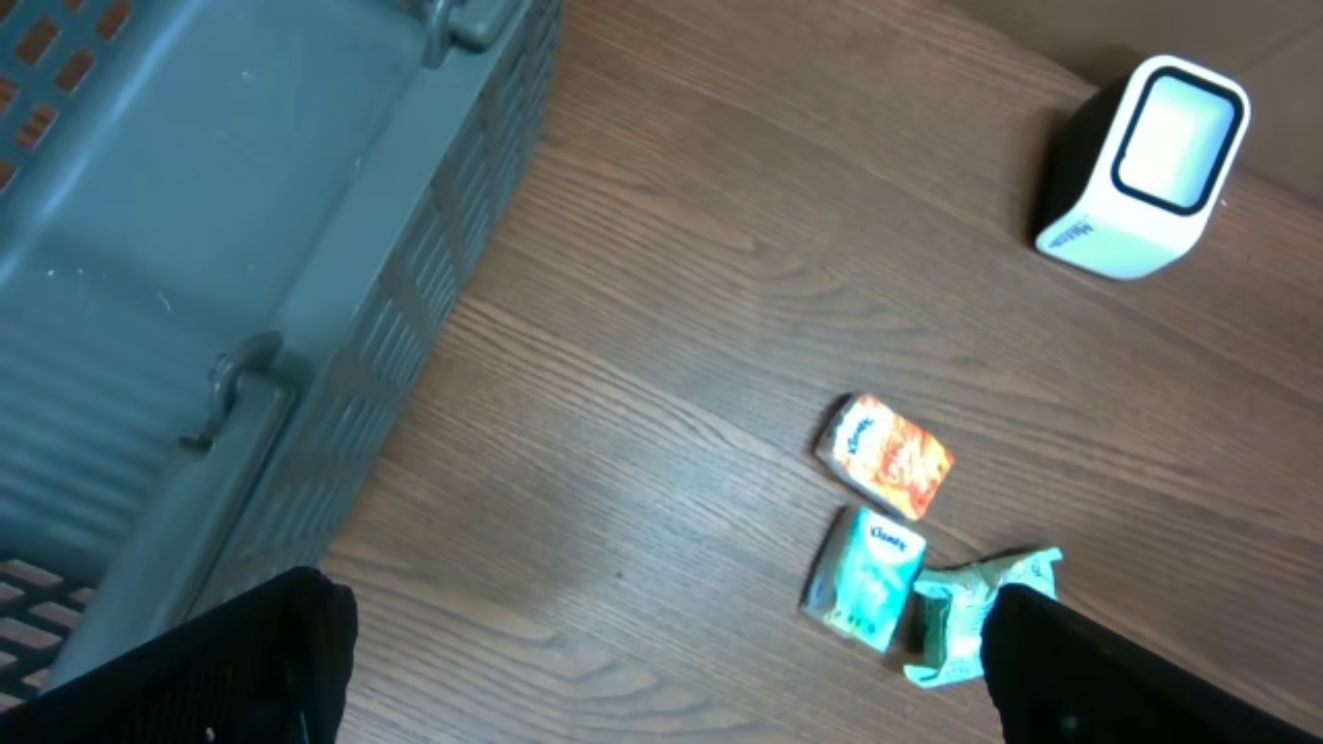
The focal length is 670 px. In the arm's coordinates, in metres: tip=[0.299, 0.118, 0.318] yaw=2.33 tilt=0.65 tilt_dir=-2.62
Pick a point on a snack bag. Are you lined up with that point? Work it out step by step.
Snack bag: pixel (889, 457)
Where the gripper would land, going straight down: (568, 521)
Error right in the image ~ 0.198 m
Error up in the image ~ 0.040 m
Image right, in the arm's axes = (cos(yaw), sin(yaw)) = (cos(2.33), sin(2.33)) = (-0.688, 0.725)
Image up, in the arm's axes = (-sin(yaw), cos(yaw)) = (-0.725, -0.688)
Move = error right * image right + error up * image up = 0.198 * (-0.688, 0.725) + 0.040 * (-0.725, -0.688) = (-0.165, 0.116) m
Goal = tip + move = (0.299, 0.118) + (-0.165, 0.116) = (0.134, 0.234) m
Distance to move = sqrt((-0.165)**2 + 0.116**2) = 0.202 m
Lined up (within 0.02 m)? 0.202 >= 0.02, so no
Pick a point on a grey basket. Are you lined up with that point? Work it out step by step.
Grey basket: pixel (263, 151)
Where the gripper would land, going straight down: (568, 521)
Error right in the image ~ -0.187 m
Error up in the image ~ 0.214 m
Image right, in the arm's axes = (cos(yaw), sin(yaw)) = (cos(2.33), sin(2.33)) = (-0.688, 0.725)
Image up, in the arm's axes = (-sin(yaw), cos(yaw)) = (-0.725, -0.688)
Move = error right * image right + error up * image up = -0.187 * (-0.688, 0.725) + 0.214 * (-0.725, -0.688) = (-0.026, -0.283) m
Goal = tip + move = (0.299, 0.118) + (-0.026, -0.283) = (0.273, -0.165) m
Distance to move = sqrt((-0.026)**2 + (-0.283)**2) = 0.284 m
Lined up (within 0.02 m)? 0.284 >= 0.02, so no
